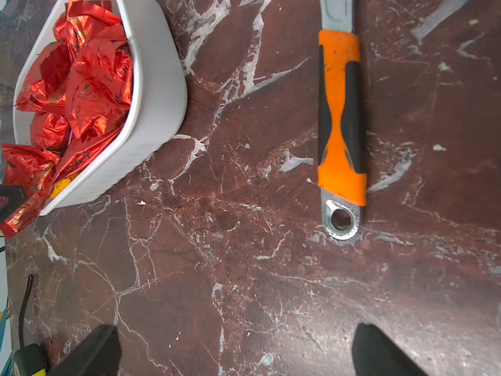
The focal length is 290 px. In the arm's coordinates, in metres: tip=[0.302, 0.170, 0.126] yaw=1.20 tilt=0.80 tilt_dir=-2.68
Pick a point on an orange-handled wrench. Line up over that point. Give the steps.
Orange-handled wrench: at (340, 107)
Going straight down, the gripper lands at: (343, 265)
Gap right in the image: about 0.005 m
Gap up in the image: about 0.092 m
Image right, in the arm's axes = (cos(yaw), sin(yaw)) = (cos(1.20), sin(1.20)) = (0.362, 0.932)
Image up, in the arm's axes = (-sin(yaw), cos(yaw)) = (-0.932, 0.362)
Move = gap right * image right + gap up * image up = 0.005 * (0.362, 0.932) + 0.092 * (-0.932, 0.362) = (-0.084, 0.038) m
Target = tip + move = (0.302, 0.170) + (-0.084, 0.038) = (0.218, 0.208) m
Distance to move = sqrt((-0.084)^2 + 0.038^2) = 0.092 m
Already lined up (within 0.02 m)? 0.092 >= 0.02, so no
